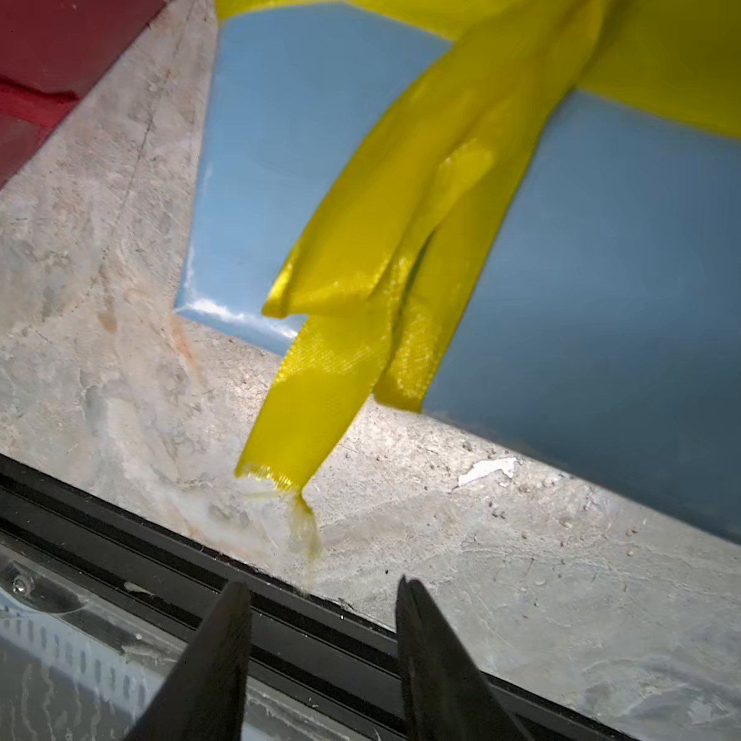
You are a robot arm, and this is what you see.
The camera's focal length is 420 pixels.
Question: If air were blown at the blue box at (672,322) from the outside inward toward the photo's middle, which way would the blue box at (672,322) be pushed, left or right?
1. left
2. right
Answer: 1

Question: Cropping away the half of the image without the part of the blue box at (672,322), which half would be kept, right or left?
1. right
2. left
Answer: 1

